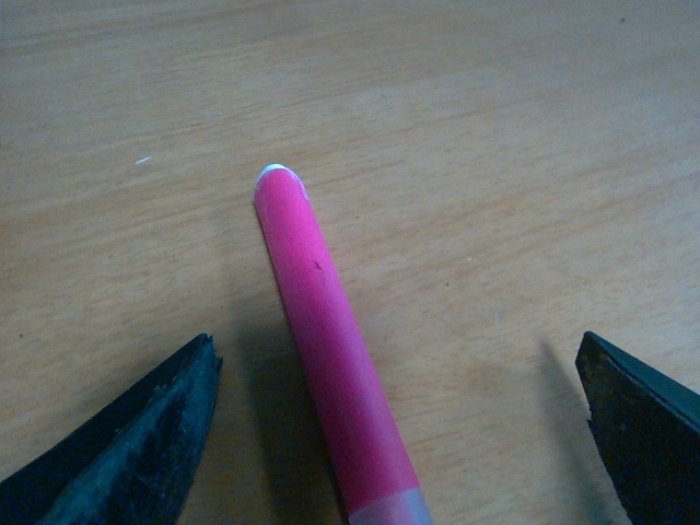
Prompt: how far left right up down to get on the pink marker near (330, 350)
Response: 1.3 centimeters to the left and 0.5 centimeters up

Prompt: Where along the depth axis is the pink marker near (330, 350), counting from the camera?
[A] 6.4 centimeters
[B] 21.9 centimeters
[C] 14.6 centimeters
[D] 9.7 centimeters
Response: D

